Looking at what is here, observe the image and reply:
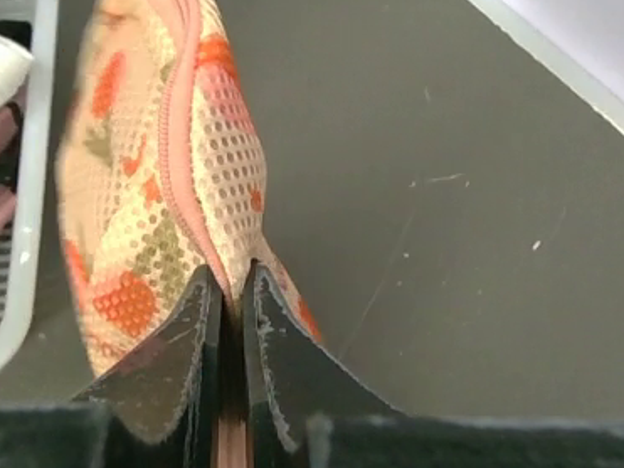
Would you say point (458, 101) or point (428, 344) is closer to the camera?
point (428, 344)

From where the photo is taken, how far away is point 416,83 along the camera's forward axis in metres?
0.512

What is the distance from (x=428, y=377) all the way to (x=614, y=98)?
270 millimetres

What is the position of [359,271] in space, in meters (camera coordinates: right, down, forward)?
(0.031, 0.025, 0.450)

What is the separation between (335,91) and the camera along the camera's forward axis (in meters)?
0.503

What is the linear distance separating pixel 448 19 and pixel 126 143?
432 mm

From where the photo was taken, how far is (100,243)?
17.1cm

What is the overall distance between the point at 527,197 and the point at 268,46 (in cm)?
22.6

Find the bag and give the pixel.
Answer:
(157, 162)

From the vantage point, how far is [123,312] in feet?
0.544

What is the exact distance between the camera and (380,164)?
1.582 ft

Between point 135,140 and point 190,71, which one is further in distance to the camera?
point 135,140

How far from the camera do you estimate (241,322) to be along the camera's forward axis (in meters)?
0.110

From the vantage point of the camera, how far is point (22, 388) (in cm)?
40.2

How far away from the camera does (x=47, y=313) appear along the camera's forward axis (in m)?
0.421

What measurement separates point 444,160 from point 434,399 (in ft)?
0.558

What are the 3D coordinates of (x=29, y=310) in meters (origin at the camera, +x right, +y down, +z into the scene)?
(-0.139, 0.038, 0.315)

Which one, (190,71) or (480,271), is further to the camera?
(480,271)
